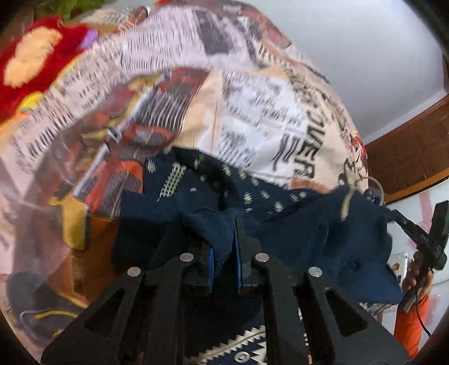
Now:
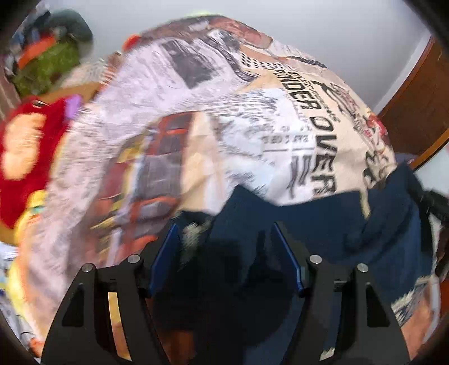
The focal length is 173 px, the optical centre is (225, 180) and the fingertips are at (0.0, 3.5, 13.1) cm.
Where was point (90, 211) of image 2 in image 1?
[85, 120]
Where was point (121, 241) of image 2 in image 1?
[104, 157]
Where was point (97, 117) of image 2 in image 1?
[117, 47]
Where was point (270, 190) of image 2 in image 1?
[257, 155]
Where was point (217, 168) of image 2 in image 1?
[215, 122]
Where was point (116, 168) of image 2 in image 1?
[123, 92]
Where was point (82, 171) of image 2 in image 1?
[88, 86]
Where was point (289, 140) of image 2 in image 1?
[285, 120]
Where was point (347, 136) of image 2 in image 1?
[333, 138]
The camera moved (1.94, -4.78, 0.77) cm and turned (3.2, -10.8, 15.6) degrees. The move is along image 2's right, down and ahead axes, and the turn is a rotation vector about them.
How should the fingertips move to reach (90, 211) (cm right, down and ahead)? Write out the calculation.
In image 1: (85, 120)
Lens distortion: too large to triangulate
Depth ~ 13.8 cm
Right of the camera ~ -14.1 cm
Down from the camera ~ 3.2 cm
Offset = (right, down, depth) - fingertips = (-14.1, 3.2, 13.8) - (0.0, 3.5, 13.1) = (-14.1, -0.3, 0.7) cm
Is that point where the fingertips would close? no
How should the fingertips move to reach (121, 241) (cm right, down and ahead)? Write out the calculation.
In image 1: (104, 157)
Lens distortion: too large to triangulate
Depth ~ 14.3 cm
Right of the camera ~ -10.4 cm
Down from the camera ~ 6.0 cm
Offset = (right, down, depth) - fingertips = (-10.4, 6.0, 14.3) - (0.0, 3.5, 13.1) = (-10.4, 2.5, 1.2) cm
Is that point where the fingertips would close? no
